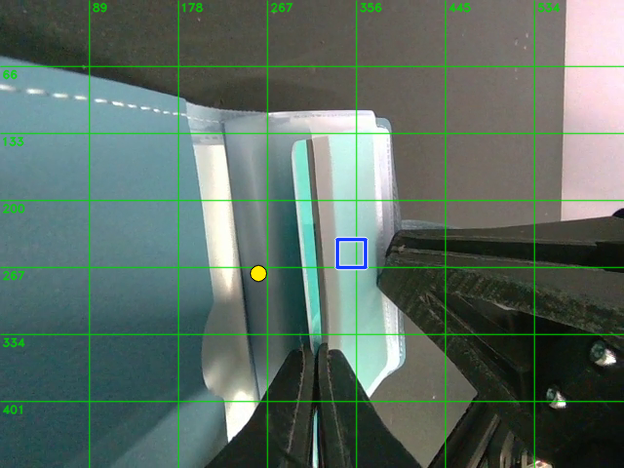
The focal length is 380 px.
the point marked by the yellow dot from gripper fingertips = 2.8cm.
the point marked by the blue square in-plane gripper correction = Right 1.0cm, up 1.9cm.
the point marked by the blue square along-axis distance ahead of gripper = 2.6cm.
